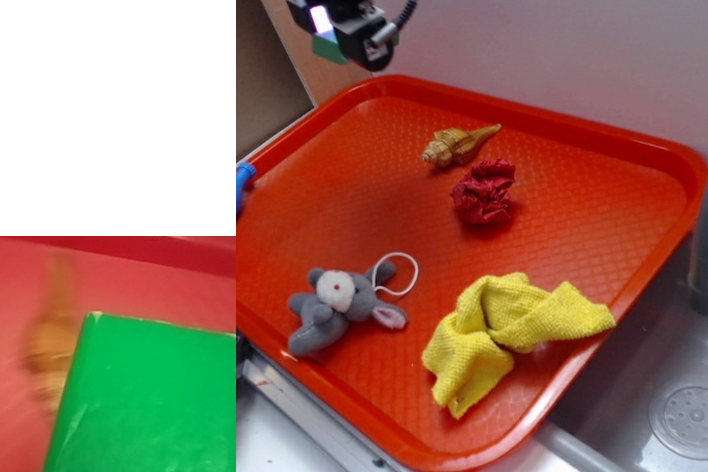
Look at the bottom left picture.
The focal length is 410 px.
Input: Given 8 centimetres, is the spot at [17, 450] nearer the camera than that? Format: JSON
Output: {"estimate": false}
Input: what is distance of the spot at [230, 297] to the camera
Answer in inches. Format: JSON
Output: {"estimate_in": 8.6}
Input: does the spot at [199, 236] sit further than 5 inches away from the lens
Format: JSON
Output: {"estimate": true}
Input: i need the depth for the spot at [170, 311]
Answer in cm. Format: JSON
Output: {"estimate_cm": 21.2}
